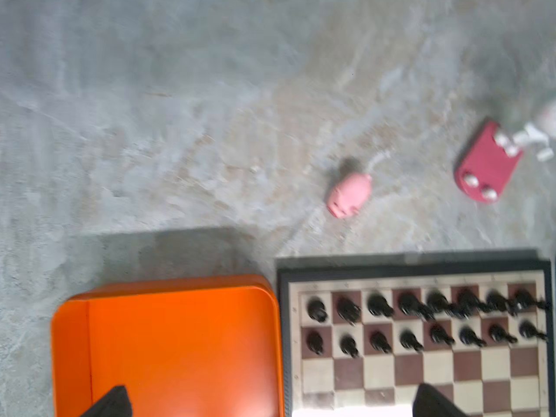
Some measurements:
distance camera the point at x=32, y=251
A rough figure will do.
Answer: 28 cm
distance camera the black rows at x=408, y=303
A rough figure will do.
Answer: 29 cm
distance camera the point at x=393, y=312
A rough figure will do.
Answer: 28 cm
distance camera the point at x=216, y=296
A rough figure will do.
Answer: 29 cm
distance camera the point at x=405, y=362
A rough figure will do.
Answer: 29 cm
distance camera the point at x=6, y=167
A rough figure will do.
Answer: 29 cm
